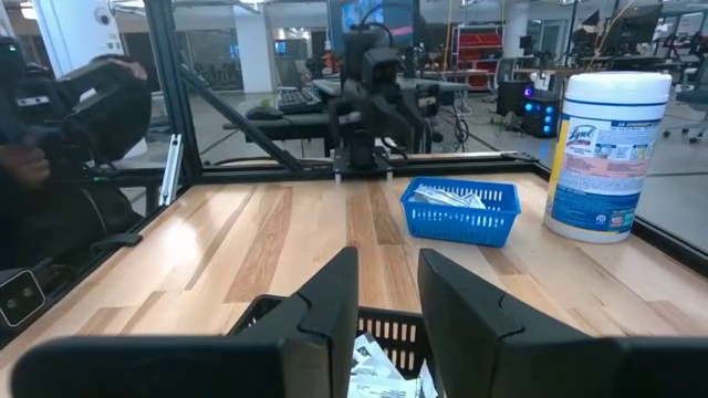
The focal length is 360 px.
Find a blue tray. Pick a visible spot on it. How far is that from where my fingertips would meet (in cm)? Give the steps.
Where the fingertips would meet: pixel (392, 263), depth ~ 10.9 cm
Blue tray: pixel (438, 221), depth ~ 47.7 cm
Ahead = object depth - fingertip depth = 47.7 - 10.9 = 36.8 cm
Right of the fingertips ~ 9.7 cm
Down from the fingertips ~ 0.8 cm
Distance = sqrt(ahead**2 + right**2 + down**2) = sqrt(36.8**2 + 9.7**2 + 0.8**2) = 38.1 cm
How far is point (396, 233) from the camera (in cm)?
52.0
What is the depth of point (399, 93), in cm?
54.8
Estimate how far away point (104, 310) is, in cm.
36.6
